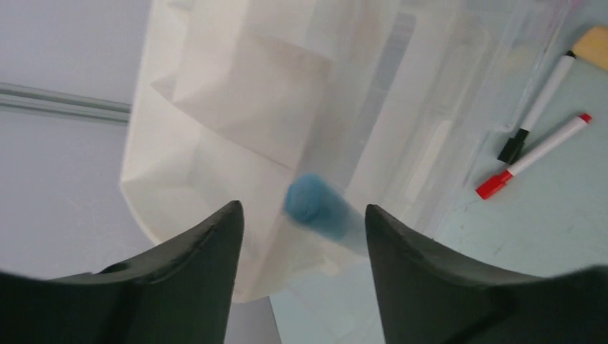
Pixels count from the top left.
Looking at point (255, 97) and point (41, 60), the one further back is point (41, 60).
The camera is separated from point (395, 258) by 10 cm.
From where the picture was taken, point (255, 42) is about 20 cm away.
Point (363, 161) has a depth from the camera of 24 cm.
